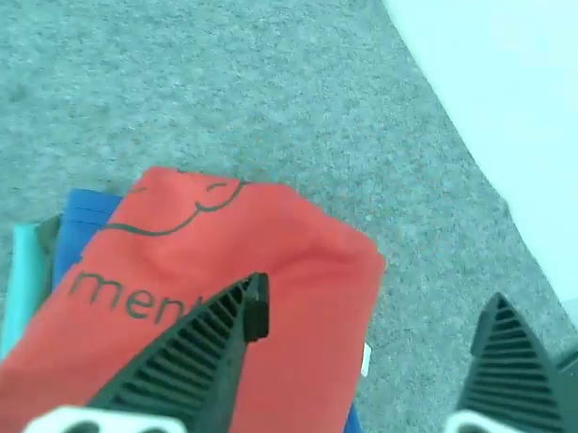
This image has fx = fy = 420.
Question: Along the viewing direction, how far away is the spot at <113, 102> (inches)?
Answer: Relative to the camera, the spot at <113, 102> sits at a depth of 12.0 in.

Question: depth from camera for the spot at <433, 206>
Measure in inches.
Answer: The z-distance from the camera to the spot at <433, 206> is 14.4 in.

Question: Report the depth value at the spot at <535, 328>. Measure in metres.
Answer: The spot at <535, 328> has a depth from the camera of 0.346 m.

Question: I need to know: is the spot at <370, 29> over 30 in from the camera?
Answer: no

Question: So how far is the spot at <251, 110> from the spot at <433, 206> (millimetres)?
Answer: The segment joining the spot at <251, 110> and the spot at <433, 206> has a length of 175 mm.

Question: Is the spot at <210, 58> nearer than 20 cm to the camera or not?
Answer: no

